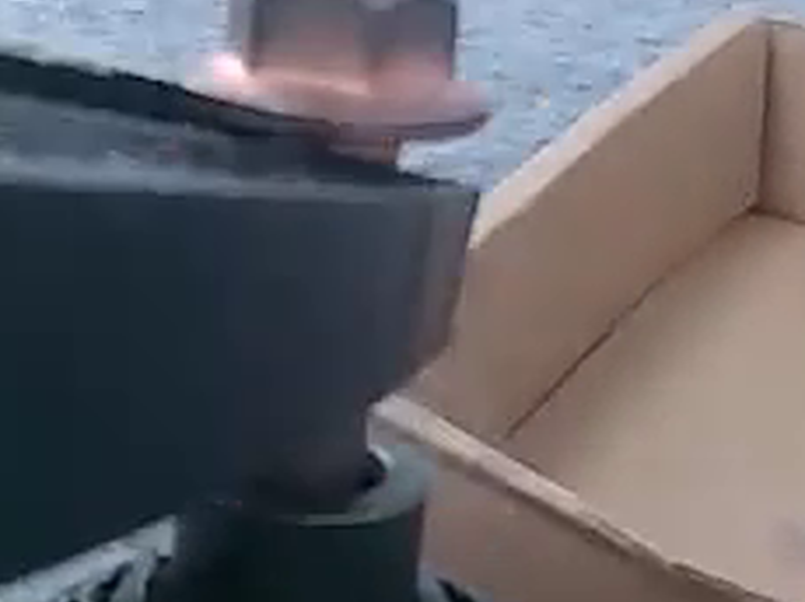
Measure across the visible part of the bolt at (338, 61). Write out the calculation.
True size ≈ 1.8 cm
Edge pixels: (215, 58), (453, 64)
Apparent size = √((453 − 215)² + (64 − 58)²) = 238 px
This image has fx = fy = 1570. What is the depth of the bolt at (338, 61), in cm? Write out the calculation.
Distance from the camera = focal length × true size ÷ apparent size = 1570 × 1.8 ÷ 238 = 11.9 cm
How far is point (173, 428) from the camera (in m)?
0.090
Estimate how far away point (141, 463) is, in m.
0.088
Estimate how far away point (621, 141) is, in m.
0.300
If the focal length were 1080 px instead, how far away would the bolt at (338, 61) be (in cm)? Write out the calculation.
Distance from the camera = focal length × true size ÷ apparent size = 1080 × 1.8 ÷ 238 = 8.2 cm
